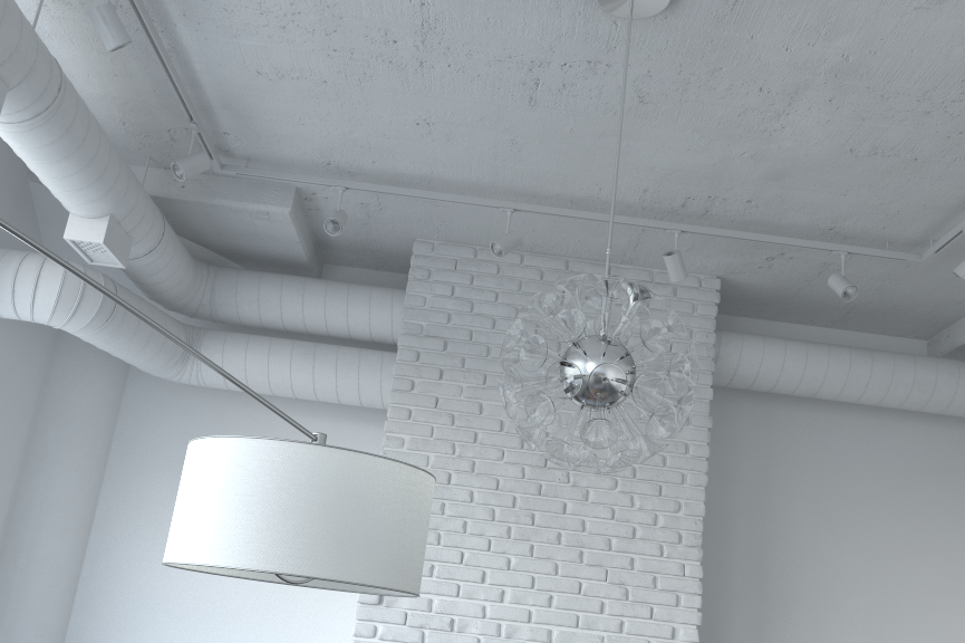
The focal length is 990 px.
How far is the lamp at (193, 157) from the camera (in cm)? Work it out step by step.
Endpoints: (189, 124), (210, 166)
Actual size ≈ 20.0 cm
Size in pixels = √((210 - 189)² + (166 - 124)²) = 47 px
Distance from the camera = focal length × actual size / size in pixels = 990 × 20.0 / 47 = 421.3 cm
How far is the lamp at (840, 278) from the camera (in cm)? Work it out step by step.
Endpoints: (839, 253), (853, 299)
Actual size ≈ 22.4 cm
Size in pixels = √((853 - 839)² + (299 - 253)²) = 48 px
Distance from the camera = focal length × actual size / size in pixels = 990 × 22.4 / 48 = 462.0 cm
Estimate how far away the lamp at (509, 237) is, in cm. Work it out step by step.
Endpoints: (513, 210), (494, 255)
Actual size ≈ 23.0 cm
Size in pixels = √((513 - 494)² + (255 - 210)²) = 49 px
Distance from the camera = focal length × actual size / size in pixels = 990 × 23.0 / 49 = 464.7 cm
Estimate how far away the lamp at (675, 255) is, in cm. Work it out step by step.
Endpoints: (675, 230), (684, 280)
Actual size ≈ 23.5 cm
Size in pixels = √((684 - 675)² + (280 - 230)²) = 51 px
Distance from the camera = focal length × actual size / size in pixels = 990 × 23.5 / 51 = 456.2 cm
